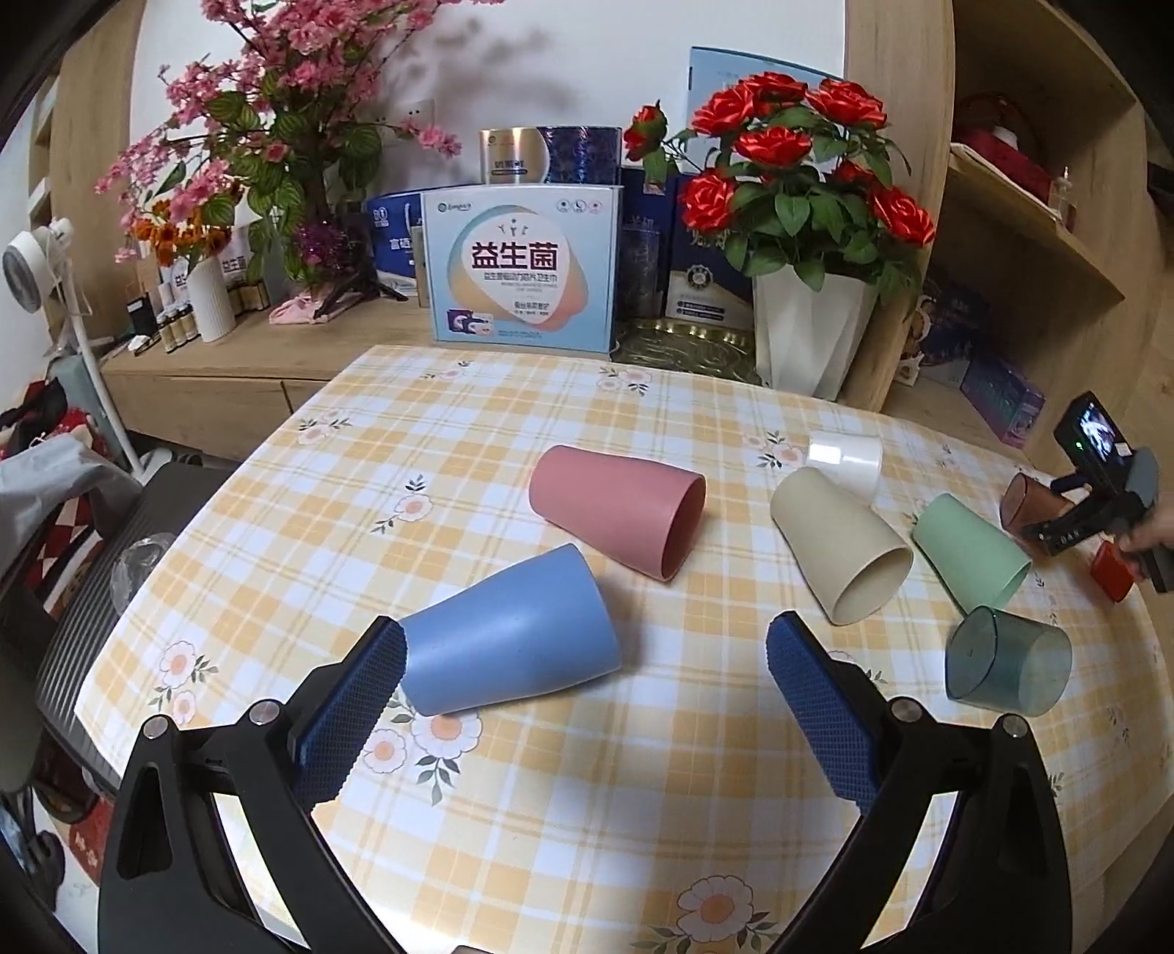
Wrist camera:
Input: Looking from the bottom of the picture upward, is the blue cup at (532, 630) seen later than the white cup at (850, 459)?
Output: no
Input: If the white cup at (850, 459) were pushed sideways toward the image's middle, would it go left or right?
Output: left
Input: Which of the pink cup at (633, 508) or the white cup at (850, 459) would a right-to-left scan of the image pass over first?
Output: the white cup
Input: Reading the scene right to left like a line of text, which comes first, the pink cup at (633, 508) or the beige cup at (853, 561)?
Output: the beige cup
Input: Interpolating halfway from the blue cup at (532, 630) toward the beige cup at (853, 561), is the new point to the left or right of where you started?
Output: right
